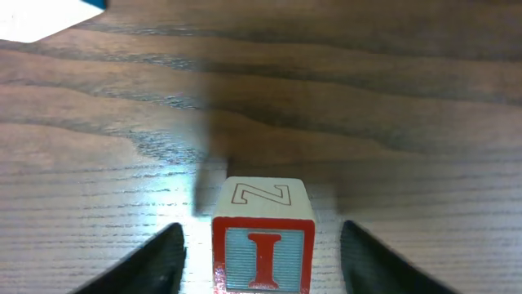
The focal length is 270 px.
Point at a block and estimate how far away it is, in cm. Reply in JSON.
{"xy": [263, 220], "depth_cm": 7.4}
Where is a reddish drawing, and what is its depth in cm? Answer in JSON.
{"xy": [243, 188], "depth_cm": 9.1}
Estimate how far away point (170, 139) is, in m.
0.10
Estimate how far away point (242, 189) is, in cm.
9.0
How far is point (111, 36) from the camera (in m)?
0.09
